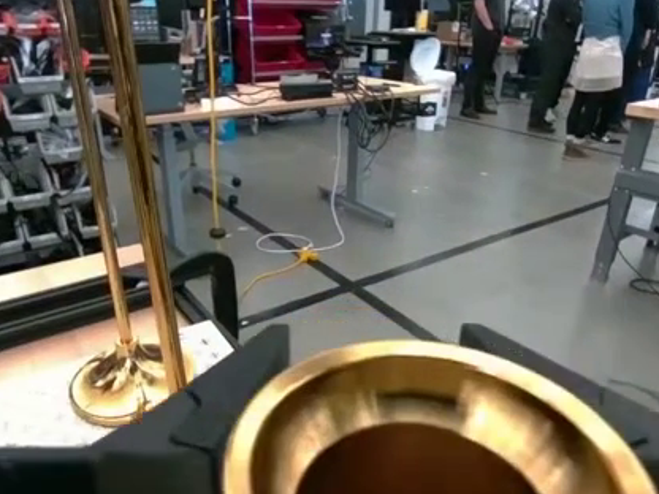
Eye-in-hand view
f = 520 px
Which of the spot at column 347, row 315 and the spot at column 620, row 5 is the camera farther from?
the spot at column 620, row 5
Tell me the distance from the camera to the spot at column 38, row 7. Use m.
about 1.78 m
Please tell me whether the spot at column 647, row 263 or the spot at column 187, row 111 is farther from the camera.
the spot at column 647, row 263
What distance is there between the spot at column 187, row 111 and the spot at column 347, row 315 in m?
about 1.07 m
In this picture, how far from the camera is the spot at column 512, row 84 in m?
about 5.78 m
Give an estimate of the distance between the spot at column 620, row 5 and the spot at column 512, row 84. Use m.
about 1.99 m
